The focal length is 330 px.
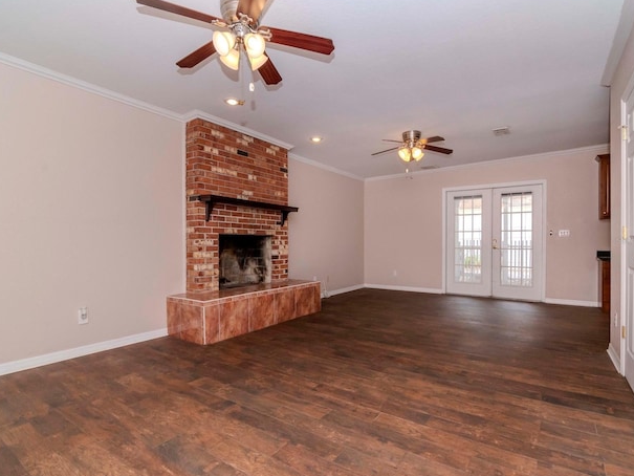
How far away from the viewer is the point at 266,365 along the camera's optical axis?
277 cm

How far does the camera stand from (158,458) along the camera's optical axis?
1.59 meters

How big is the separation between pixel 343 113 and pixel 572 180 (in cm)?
411

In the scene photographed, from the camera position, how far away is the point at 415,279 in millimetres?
6710

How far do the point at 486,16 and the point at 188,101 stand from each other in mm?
2730

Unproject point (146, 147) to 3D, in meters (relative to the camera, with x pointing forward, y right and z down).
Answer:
(3.54, -1.80, -0.95)

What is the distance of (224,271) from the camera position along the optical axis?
4.55 metres

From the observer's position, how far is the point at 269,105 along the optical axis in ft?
11.6

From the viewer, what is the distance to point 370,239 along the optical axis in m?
7.29

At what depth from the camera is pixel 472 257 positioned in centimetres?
620

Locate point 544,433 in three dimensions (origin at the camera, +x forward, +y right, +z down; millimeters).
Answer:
(1753, 1210, 1039)

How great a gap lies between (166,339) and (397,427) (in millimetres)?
2661

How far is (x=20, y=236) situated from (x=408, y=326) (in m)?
3.85

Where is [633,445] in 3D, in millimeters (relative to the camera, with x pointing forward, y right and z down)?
(1637, 1577, 1031)

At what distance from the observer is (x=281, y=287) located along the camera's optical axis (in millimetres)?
4306

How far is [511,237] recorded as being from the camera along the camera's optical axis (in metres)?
5.79

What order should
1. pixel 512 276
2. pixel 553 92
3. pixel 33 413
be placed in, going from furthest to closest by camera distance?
pixel 512 276 > pixel 553 92 > pixel 33 413

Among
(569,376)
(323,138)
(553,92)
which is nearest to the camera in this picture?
(569,376)

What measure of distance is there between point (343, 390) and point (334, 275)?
4.10m

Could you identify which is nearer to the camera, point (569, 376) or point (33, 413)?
point (33, 413)

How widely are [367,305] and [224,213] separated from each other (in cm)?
265

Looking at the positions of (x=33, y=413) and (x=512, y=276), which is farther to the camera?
(x=512, y=276)

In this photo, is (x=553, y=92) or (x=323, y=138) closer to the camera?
(x=553, y=92)
